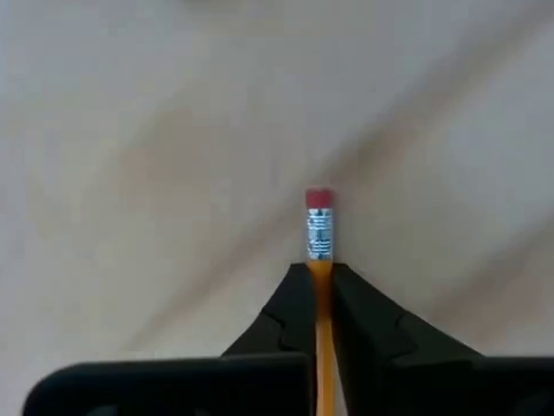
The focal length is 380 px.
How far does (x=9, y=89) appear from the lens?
12.3 cm

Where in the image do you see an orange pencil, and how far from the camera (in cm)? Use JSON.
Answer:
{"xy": [319, 249], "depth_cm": 10.2}

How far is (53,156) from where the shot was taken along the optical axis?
122mm

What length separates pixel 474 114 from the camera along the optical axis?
0.097m

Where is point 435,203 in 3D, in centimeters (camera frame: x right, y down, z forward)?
(4.3, -0.1, 10.0)

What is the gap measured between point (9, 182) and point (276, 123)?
9.2cm

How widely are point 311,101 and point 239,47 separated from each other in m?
0.026

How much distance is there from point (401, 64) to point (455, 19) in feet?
0.057

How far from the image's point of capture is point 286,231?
0.109m

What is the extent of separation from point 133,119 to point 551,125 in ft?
0.382

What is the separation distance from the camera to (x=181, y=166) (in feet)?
0.373

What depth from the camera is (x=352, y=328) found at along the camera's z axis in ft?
0.250

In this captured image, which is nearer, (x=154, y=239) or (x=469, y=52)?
(x=469, y=52)

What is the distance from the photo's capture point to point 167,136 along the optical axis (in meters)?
0.114

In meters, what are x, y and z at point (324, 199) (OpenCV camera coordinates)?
(0.013, -0.002, 0.102)

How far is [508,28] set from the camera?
93mm

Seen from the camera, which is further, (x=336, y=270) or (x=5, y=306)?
(x=5, y=306)
